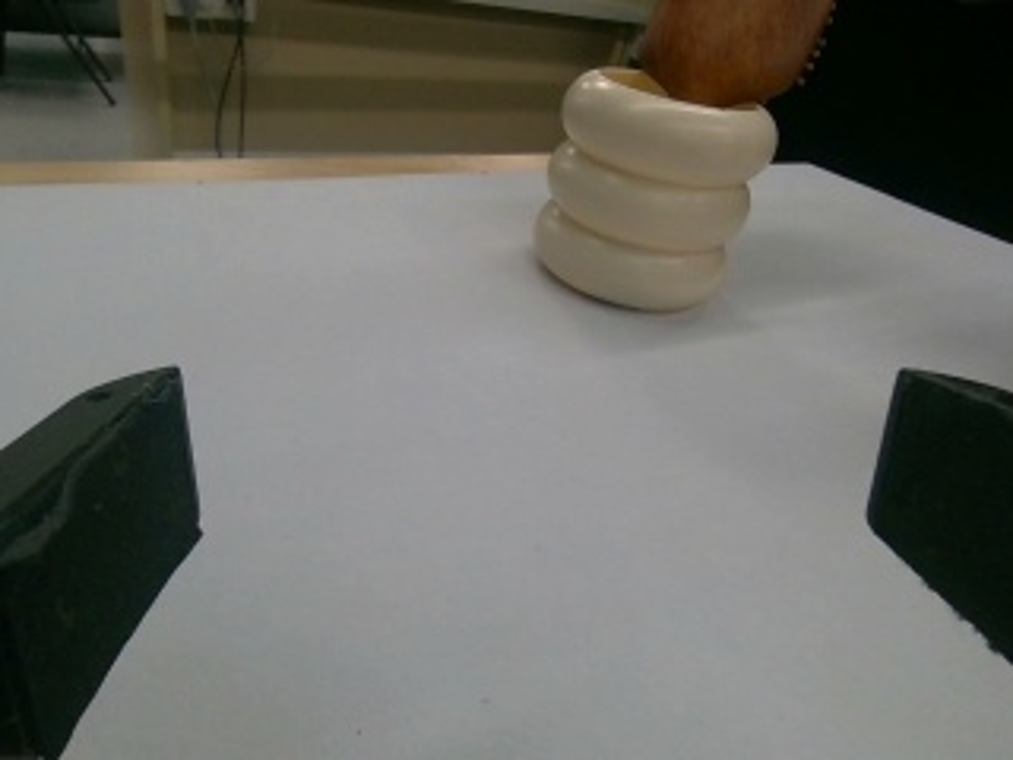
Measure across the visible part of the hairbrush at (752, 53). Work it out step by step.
True size ≈ 8.2 cm
Endpoints: (641, 53), (818, 53)
Size in pixels = 818 - 641 = 177 px
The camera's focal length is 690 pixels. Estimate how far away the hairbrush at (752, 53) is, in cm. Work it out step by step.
Depth = focal length · true size / size in pixels = 690 · 8.2 / 177 = 32.0 cm
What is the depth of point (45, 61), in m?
3.203
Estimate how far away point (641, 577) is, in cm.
20.5
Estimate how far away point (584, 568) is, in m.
0.205
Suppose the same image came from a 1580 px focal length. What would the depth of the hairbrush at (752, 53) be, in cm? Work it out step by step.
Depth = focal length · true size / size in pixels = 1580 · 8.2 / 177 = 73.2 cm
